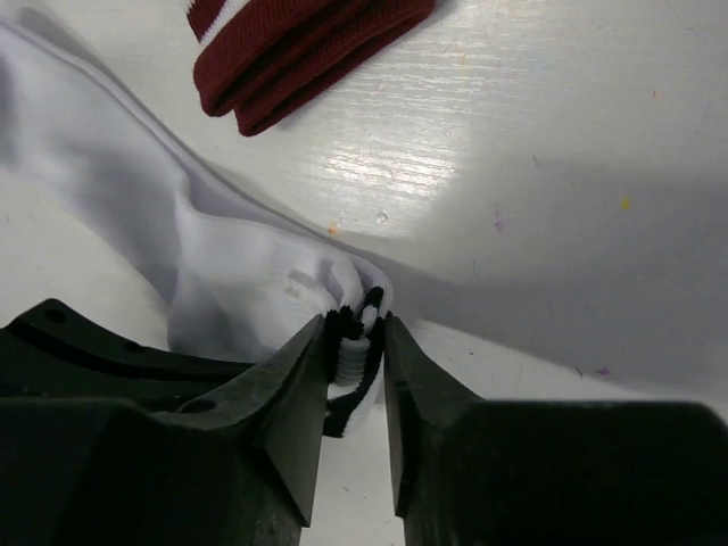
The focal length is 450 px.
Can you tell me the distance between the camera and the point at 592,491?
3.1 cm

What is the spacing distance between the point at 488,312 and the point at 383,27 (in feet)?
0.285

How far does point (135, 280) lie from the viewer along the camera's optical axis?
0.234m

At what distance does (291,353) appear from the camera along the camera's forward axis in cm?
10.8

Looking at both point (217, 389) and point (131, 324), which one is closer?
point (217, 389)

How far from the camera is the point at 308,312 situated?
170 millimetres

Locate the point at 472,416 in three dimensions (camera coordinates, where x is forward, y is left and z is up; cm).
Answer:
(3.9, -0.9, -1.3)

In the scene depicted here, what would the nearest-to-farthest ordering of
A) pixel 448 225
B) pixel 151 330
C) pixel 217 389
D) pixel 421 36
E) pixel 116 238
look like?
pixel 217 389 → pixel 421 36 → pixel 448 225 → pixel 116 238 → pixel 151 330

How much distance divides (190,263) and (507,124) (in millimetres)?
129

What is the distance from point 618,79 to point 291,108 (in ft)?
0.280

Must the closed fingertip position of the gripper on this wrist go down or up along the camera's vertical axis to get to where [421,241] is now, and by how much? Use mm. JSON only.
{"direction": "up", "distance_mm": 28}

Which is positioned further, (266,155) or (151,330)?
(151,330)

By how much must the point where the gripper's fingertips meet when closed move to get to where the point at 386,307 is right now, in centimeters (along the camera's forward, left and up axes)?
(0.4, -1.0, 0.6)

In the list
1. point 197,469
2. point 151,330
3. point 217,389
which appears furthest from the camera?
point 151,330

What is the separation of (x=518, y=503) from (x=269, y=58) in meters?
0.115

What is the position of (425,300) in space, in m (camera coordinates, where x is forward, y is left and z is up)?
(0.152, -0.018, -0.010)

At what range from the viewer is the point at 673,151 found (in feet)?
0.325

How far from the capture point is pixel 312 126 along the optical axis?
13.9cm

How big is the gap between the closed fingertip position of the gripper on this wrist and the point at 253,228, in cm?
5.2

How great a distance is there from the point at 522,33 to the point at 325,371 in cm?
11.0

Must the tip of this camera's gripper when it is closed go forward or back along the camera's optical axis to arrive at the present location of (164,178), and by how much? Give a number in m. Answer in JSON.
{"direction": "forward", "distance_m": 0.029}

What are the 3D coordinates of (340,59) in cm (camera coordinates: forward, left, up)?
(11.8, 0.9, 5.6)

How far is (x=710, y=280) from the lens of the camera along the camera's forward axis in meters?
0.108

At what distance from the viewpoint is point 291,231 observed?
6.45 inches

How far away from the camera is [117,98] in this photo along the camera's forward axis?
173 mm

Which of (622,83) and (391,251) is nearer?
(622,83)

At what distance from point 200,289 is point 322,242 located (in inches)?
2.40
